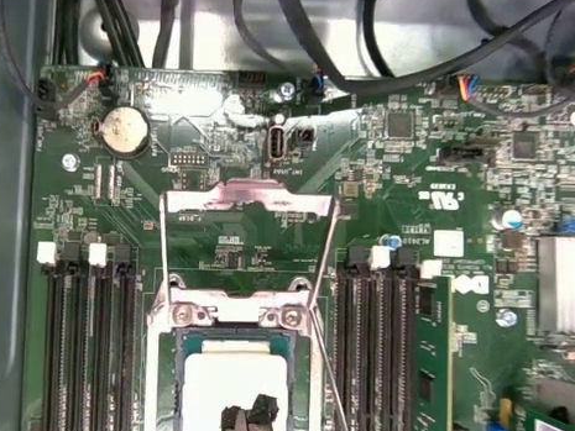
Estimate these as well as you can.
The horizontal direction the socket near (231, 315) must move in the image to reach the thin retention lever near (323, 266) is right.
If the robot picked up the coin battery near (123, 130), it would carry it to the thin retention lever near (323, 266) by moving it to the right in the frame.
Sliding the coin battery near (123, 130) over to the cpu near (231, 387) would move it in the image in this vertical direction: down.
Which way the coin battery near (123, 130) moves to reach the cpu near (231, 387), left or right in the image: right.
